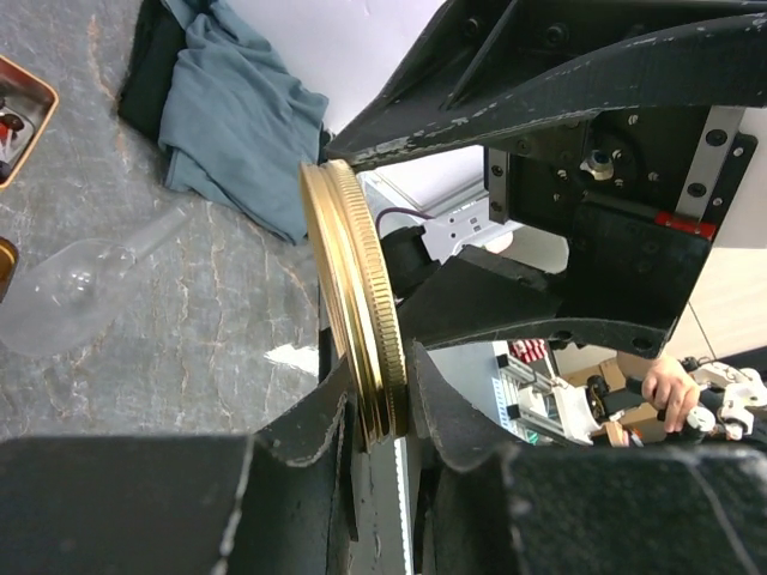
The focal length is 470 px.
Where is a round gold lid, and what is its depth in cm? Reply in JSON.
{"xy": [355, 286], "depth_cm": 9.9}
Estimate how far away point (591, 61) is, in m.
0.12
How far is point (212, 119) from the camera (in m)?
0.51
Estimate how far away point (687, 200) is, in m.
0.17
